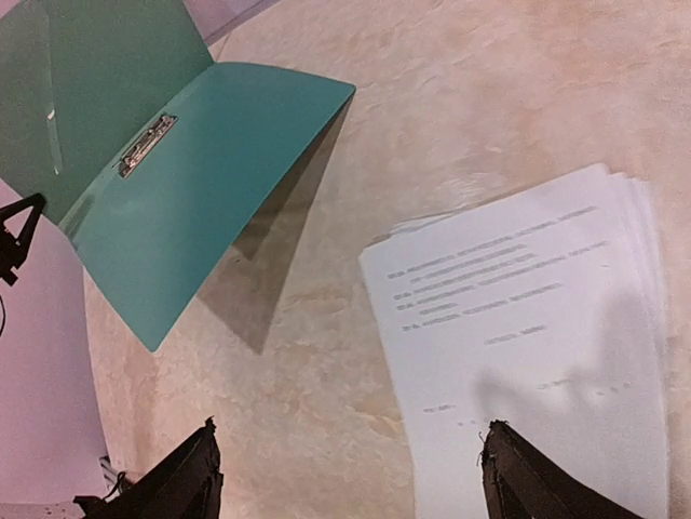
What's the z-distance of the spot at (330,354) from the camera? ~32.9 cm.
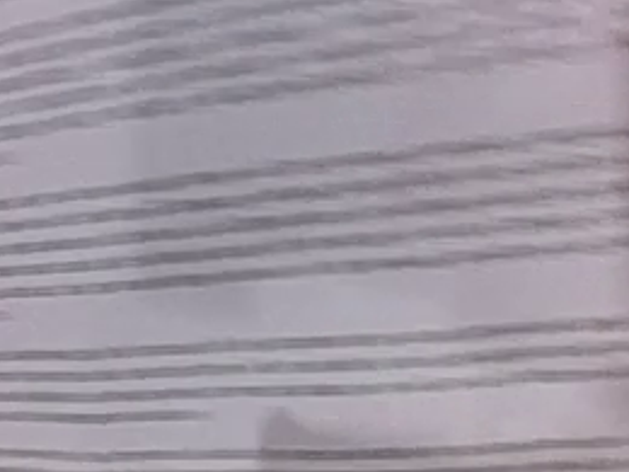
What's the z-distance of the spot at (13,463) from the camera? ~16.9 cm.
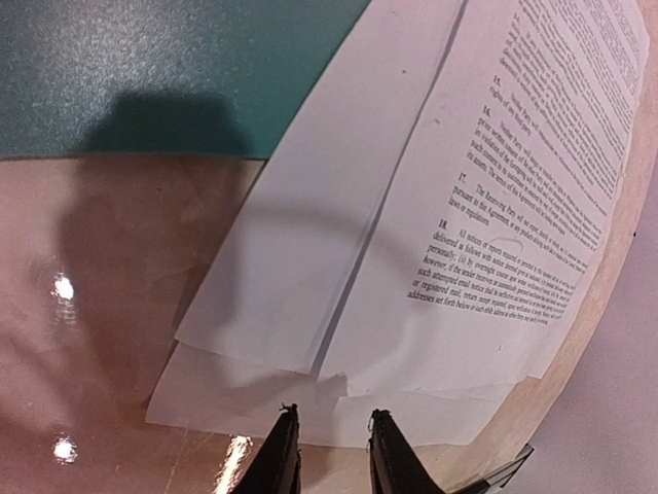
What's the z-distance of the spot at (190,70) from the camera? ~6.5 cm.
